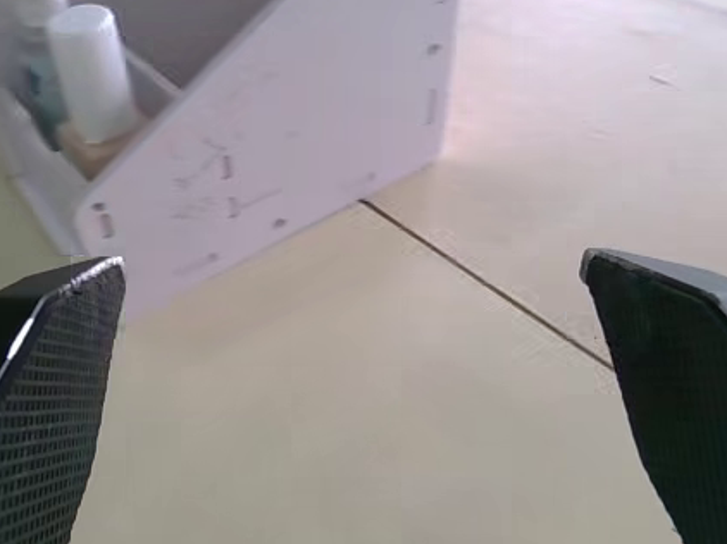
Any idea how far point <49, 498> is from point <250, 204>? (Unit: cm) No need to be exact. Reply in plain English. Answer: The distance of point <49, 498> from point <250, 204> is about 22 centimeters.
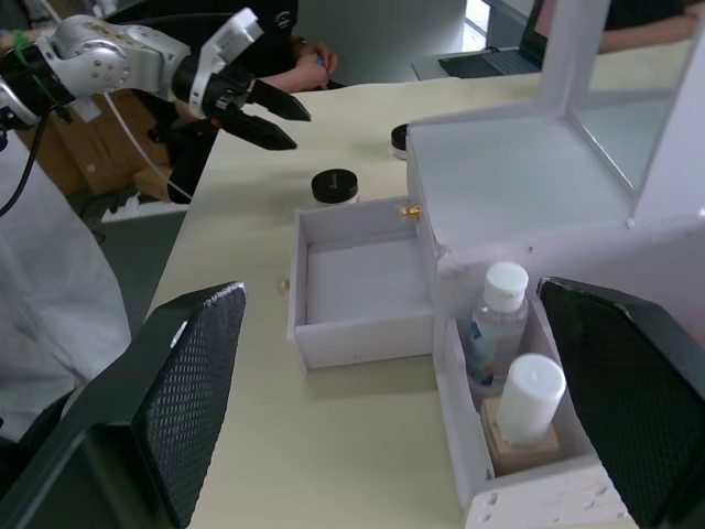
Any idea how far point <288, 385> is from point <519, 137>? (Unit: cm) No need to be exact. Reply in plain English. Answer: The distance of point <288, 385> from point <519, 137> is about 26 centimeters.
